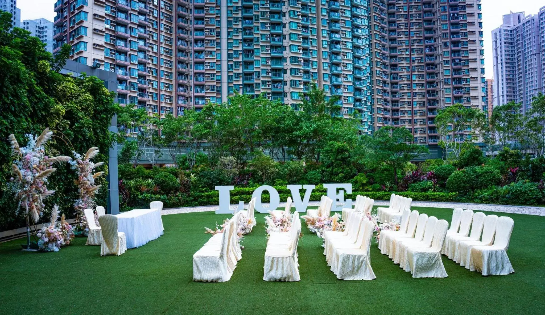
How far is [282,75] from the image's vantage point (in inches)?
2024

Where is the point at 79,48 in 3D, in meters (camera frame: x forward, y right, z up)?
(40.03, -20.13, 11.38)

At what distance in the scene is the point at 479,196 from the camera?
16.3 m

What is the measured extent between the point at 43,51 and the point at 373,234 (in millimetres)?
10038

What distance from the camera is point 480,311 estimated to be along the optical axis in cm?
433

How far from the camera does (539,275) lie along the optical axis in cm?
570

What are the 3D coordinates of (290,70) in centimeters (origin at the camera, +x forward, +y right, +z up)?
(5144, 248, 1165)

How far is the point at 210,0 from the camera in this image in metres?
51.1

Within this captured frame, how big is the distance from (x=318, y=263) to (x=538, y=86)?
80.4 meters

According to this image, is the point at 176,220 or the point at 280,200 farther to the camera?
the point at 280,200

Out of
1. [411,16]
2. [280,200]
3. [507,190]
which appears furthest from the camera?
[411,16]

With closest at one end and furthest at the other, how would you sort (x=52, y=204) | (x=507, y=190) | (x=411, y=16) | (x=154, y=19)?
1. (x=52, y=204)
2. (x=507, y=190)
3. (x=154, y=19)
4. (x=411, y=16)

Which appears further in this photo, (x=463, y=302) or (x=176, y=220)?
(x=176, y=220)

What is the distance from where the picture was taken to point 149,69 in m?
47.2

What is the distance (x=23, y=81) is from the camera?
29.8 ft

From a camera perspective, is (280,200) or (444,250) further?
(280,200)

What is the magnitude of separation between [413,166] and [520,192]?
8519mm

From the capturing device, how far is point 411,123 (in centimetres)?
6069

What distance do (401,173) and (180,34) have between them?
39.8 m

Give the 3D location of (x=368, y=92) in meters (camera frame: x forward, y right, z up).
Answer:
(57.25, 14.30, 9.79)

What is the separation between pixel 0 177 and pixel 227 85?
43.6 metres

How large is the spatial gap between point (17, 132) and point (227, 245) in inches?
244

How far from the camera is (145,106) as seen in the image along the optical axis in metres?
46.1
